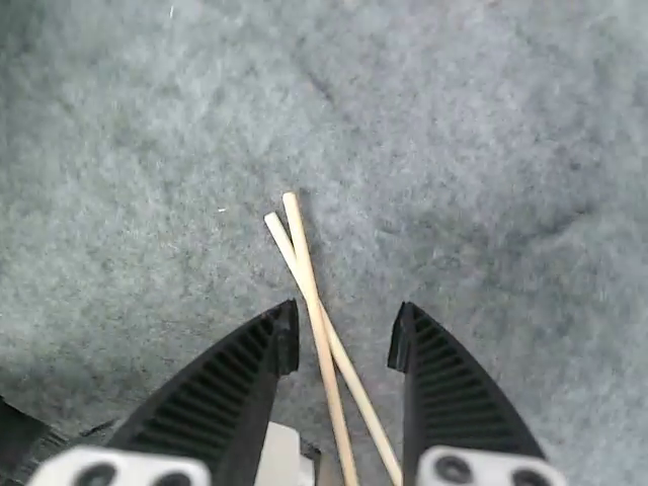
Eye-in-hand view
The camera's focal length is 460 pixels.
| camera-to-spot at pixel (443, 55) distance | 192 millimeters |
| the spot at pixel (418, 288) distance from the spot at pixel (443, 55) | 102 millimeters |
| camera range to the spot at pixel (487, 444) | 82 millimeters |
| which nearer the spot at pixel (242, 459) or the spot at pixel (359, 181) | the spot at pixel (242, 459) |
